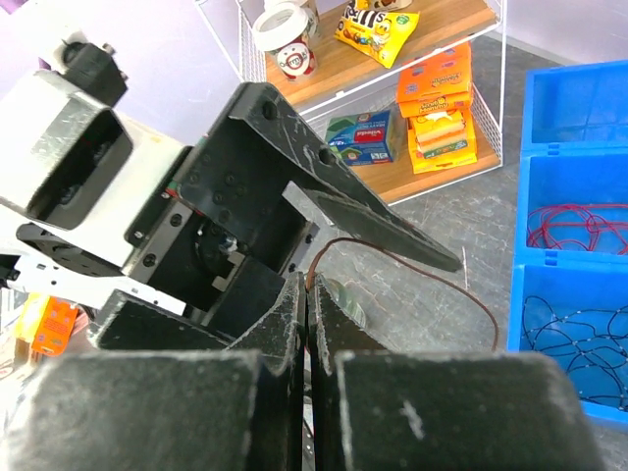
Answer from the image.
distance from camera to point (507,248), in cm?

Around 54.2 cm

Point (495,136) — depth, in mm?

Around 585 mm

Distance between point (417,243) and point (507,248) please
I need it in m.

Around 0.434 m

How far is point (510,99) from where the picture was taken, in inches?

Around 26.5 in

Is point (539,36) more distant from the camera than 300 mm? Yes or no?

Yes

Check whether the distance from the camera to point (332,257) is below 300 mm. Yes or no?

No

